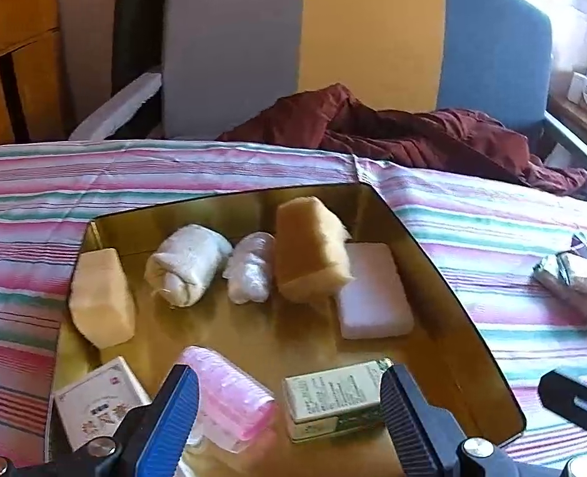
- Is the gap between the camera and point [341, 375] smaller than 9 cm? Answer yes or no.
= No.
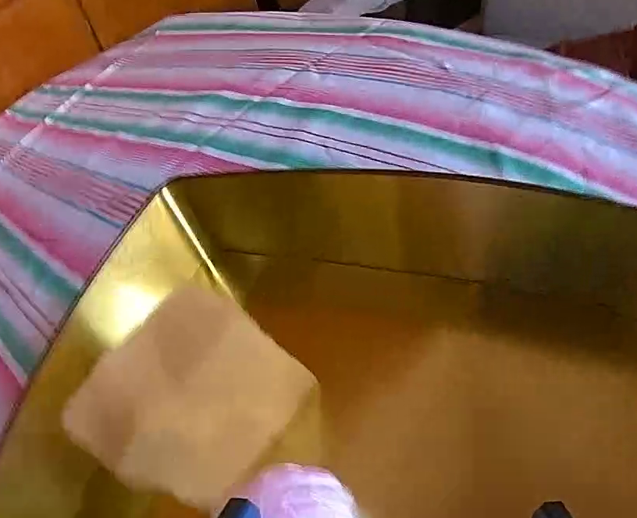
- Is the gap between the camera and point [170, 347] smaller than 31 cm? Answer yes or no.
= Yes.
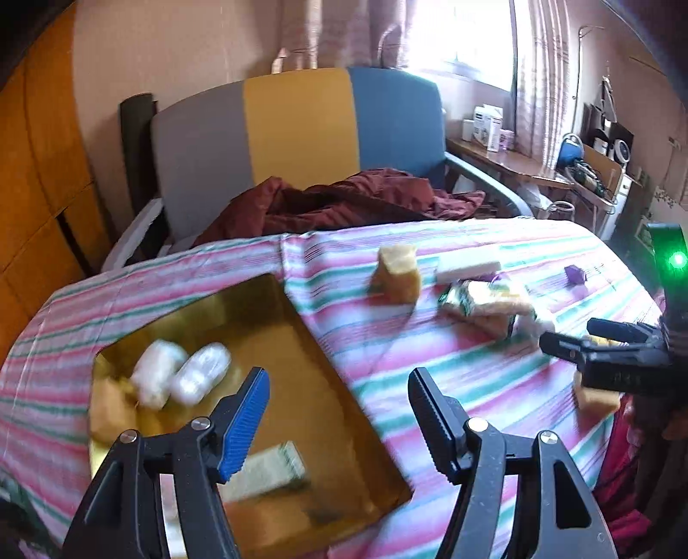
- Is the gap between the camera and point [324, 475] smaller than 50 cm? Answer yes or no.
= Yes.
